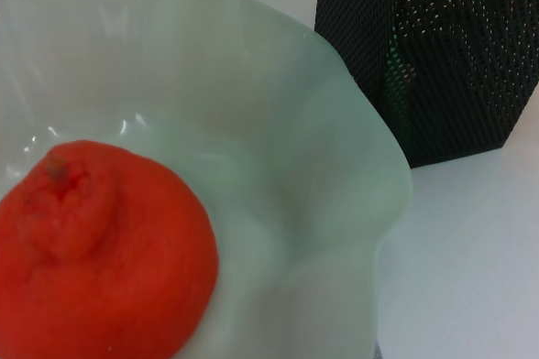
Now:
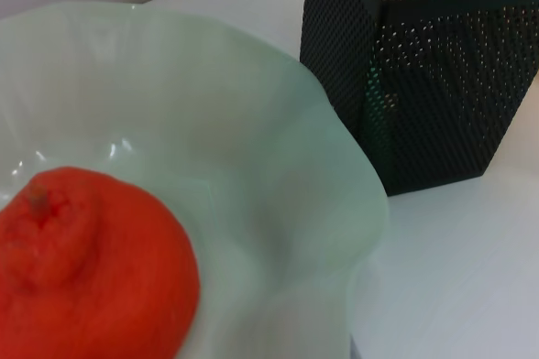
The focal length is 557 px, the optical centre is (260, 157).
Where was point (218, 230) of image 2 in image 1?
[235, 204]
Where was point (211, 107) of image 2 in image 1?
[226, 80]
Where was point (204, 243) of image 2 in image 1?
[221, 217]
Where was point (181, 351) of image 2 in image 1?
[200, 324]
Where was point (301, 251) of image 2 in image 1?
[320, 223]
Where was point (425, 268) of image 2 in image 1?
[445, 241]
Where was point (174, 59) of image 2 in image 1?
[188, 30]
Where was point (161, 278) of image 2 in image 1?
[181, 251]
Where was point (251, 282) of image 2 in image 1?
[269, 256]
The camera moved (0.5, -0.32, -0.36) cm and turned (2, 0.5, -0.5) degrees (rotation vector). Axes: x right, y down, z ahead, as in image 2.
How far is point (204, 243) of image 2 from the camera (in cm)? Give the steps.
Match in image 1: (221, 217)
Lens distortion: small
Without the rotation = (221, 217) rotated by (-2, -0.5, 0.5) degrees = (215, 236)
Parallax in x = 215 − 204 = 11 px
Pixels from centre = 215 − 260 = -45 px
Depth = (focal length × move right − pixels from centre × move ahead) / parallax = (557 × 0.5 − (-45) × (-0.36)) / 11 = (278.5 − 16.2) / 11 = 262.3 / 11 = 23.8 cm
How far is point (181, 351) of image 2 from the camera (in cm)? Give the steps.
Match in image 1: (200, 324)
Lens distortion: small
Without the rotation = (200, 324) rotated by (-2, -0.5, 0.5) degrees = (193, 345)
Parallax in x = 193 − 181 = 12 px
Pixels from centre = 193 − 260 = -67 px
Depth = (focal length × move right − pixels from centre × move ahead) / parallax = (557 × 0.5 − (-67) × (-0.36)) / 12 = (278.5 − 24.12) / 12 = 254.38 / 12 = 21.2 cm
